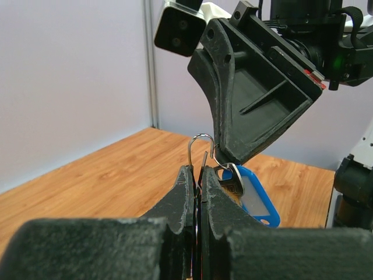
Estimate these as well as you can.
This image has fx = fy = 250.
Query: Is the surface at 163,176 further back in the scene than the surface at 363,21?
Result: Yep.
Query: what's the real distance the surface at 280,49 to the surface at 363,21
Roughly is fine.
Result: 206 millimeters.
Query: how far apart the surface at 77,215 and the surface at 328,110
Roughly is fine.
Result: 724 millimeters.
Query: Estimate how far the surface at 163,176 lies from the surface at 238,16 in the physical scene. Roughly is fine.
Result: 553 millimeters.
